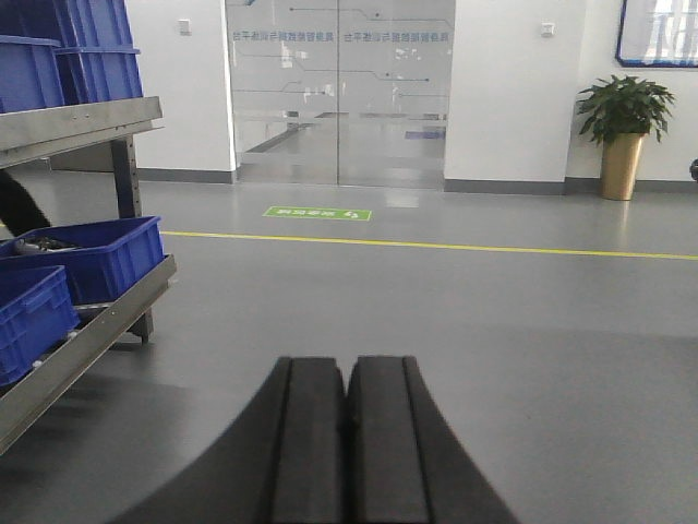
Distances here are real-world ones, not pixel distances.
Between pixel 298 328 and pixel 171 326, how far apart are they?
19.48 inches

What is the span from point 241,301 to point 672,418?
160.0 centimetres

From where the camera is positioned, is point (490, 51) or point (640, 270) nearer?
point (640, 270)

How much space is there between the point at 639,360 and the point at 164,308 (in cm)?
182.3

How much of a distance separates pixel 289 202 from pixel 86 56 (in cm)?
264.1

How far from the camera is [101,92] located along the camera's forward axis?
1499mm

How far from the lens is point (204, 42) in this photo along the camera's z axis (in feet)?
14.07

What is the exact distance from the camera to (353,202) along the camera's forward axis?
13.337 ft

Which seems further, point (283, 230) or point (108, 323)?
point (283, 230)

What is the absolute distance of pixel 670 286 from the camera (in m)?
2.55

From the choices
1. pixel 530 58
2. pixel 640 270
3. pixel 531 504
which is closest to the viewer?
pixel 531 504

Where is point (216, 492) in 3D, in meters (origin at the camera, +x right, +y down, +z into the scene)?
(-0.017, 0.036, 0.077)

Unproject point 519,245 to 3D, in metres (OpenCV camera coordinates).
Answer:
(1.049, 0.037, 3.121)

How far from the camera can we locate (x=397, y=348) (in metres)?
1.99

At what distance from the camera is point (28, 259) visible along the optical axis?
4.735 feet

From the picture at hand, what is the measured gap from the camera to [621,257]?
9.564 feet

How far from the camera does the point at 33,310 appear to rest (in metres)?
1.18

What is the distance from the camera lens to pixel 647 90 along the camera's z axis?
13.204 ft

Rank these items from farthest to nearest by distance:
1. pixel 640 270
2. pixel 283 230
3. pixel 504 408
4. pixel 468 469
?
pixel 283 230
pixel 640 270
pixel 504 408
pixel 468 469

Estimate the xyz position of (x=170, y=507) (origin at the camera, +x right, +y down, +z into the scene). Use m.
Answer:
(-0.022, 0.036, 0.072)

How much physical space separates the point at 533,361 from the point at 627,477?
55.3 cm

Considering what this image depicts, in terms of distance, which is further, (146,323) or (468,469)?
(146,323)

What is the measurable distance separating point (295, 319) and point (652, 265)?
6.257 feet
